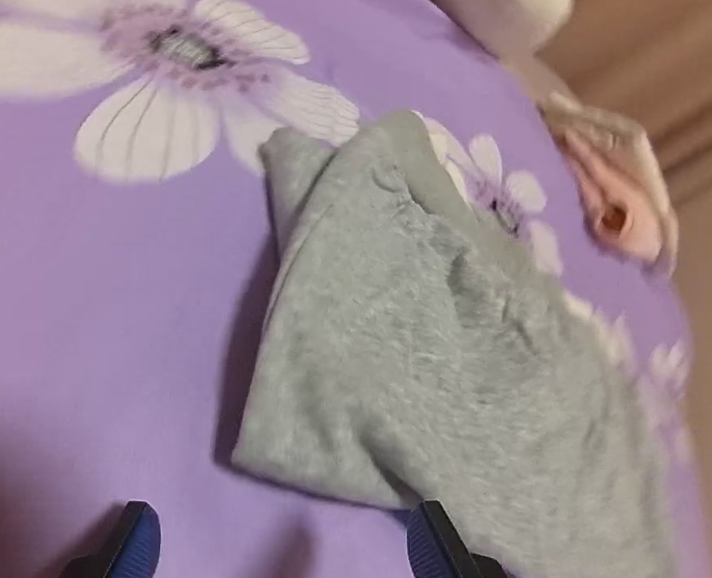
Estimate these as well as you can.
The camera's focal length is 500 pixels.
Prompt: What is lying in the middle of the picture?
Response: It is a piece of soft grey fabric that looks like a folded garment.

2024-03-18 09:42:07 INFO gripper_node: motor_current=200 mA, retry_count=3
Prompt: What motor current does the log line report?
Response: The log line reports a motor current of 200 mA.

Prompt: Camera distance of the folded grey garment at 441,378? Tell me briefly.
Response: Roughly 21.2 cm.

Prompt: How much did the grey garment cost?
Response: The photo can't show its price.

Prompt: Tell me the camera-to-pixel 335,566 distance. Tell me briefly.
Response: 13.5 cm from the camera.

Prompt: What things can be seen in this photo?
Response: A grey garment, a purple flowered sheet, a pinkish cloth item, a pale object at the top edge, brown fabric and two gripper fingertips.

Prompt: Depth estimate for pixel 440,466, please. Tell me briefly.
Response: Roughly 17.9 cm from the viewpoint.

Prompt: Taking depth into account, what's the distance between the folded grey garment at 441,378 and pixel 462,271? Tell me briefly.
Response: 7.3 cm

